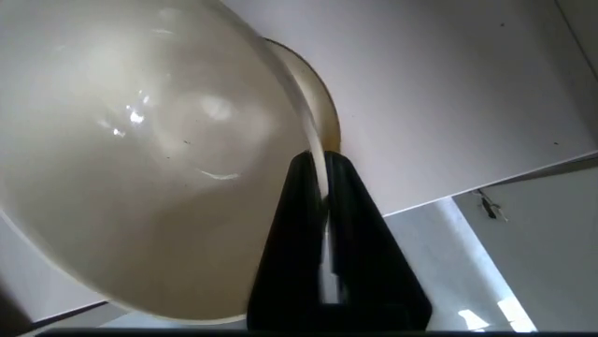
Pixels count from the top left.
- what is distance of point (x=56, y=227) to the camera
- It's 164 mm away.
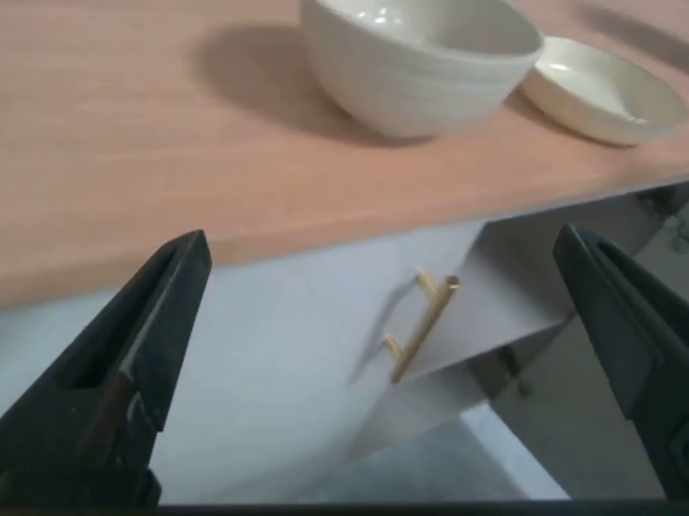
- what is distance of point (x=247, y=103) to the camera
- It's 244 mm away.
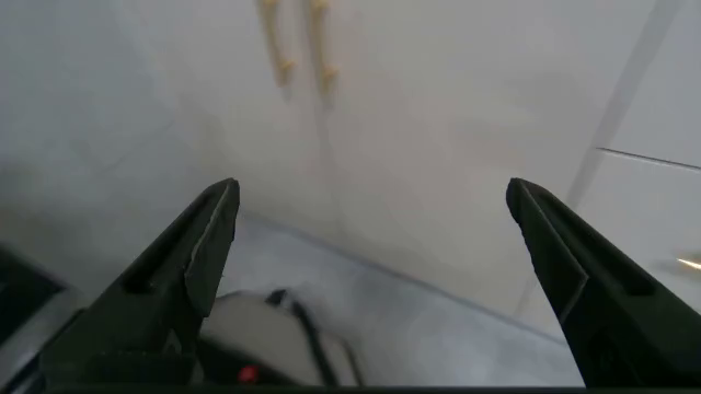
- what is distance of point (x=192, y=79) to the camera
- It's 754 mm away.
